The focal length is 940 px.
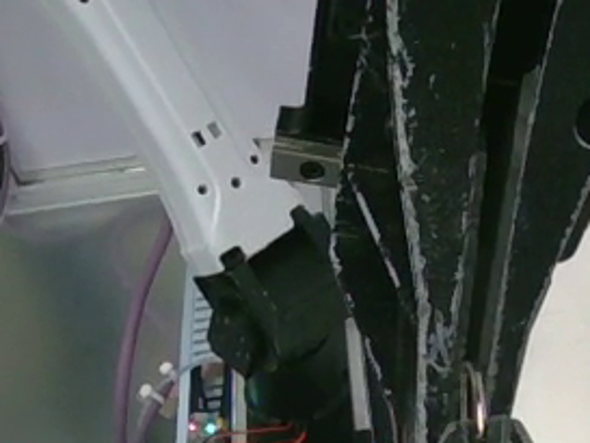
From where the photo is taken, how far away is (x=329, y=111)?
22.5cm

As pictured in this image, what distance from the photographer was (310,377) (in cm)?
61.8

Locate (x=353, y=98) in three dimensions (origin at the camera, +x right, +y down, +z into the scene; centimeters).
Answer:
(1.3, -2.6, 20.3)

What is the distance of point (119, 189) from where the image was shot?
853 millimetres

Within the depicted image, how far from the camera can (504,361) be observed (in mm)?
171

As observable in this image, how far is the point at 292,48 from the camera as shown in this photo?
32.64 inches

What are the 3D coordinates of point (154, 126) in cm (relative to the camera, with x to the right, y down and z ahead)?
(-6.9, -4.8, 52.1)

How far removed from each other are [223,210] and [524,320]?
0.375m

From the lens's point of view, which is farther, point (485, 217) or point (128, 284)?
point (128, 284)

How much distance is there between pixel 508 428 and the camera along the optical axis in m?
0.134

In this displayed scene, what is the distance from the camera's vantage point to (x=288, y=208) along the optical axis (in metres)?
0.561

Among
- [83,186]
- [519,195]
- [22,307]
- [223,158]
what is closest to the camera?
[519,195]

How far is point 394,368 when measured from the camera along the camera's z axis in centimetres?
20.3

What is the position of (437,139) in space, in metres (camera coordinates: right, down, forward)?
(0.026, -0.015, 0.171)

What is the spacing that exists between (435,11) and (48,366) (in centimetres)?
58.8

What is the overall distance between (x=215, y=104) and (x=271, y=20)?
296 millimetres

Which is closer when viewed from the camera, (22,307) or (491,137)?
(491,137)

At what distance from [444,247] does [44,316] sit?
24.13 inches

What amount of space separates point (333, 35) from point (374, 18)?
0.016m

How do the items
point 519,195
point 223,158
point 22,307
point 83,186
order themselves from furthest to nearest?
1. point 83,186
2. point 22,307
3. point 223,158
4. point 519,195

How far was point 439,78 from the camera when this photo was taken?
169 millimetres

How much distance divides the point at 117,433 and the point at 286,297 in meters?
0.167

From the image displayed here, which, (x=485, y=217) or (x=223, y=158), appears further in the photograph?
(x=223, y=158)
